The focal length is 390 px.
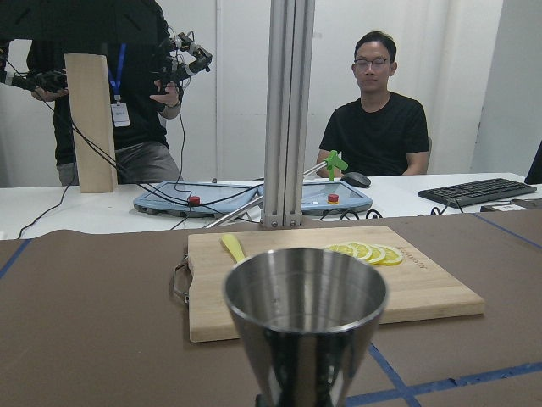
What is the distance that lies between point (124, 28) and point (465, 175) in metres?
1.321

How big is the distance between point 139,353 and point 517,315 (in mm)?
415

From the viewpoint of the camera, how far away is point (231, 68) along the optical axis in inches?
95.91

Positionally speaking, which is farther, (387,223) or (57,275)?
(387,223)

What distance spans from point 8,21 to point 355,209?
103.1cm

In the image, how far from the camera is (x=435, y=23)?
237.2 centimetres

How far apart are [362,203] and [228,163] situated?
165.3 cm

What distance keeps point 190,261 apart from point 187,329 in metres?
0.121

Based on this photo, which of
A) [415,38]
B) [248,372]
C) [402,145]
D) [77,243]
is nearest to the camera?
[248,372]

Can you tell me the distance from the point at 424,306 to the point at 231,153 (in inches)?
88.93

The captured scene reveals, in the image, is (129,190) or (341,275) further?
(129,190)

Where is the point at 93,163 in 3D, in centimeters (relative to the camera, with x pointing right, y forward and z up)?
(-52.6, 116.3, 12.5)

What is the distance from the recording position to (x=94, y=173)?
1.173 m

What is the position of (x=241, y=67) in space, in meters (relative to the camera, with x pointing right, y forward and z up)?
(-0.185, 2.450, 0.859)

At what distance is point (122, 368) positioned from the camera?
35.1 cm

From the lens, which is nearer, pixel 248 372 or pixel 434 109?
pixel 248 372

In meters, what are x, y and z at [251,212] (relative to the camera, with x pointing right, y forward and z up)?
(-0.056, 1.074, -0.018)

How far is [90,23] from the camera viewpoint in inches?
41.04

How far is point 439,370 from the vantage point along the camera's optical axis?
0.361m

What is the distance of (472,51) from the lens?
2.251m

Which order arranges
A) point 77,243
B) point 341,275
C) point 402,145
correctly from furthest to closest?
point 402,145 > point 77,243 > point 341,275

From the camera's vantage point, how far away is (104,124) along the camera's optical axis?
45.22 inches

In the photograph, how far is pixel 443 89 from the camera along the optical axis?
242.5 cm
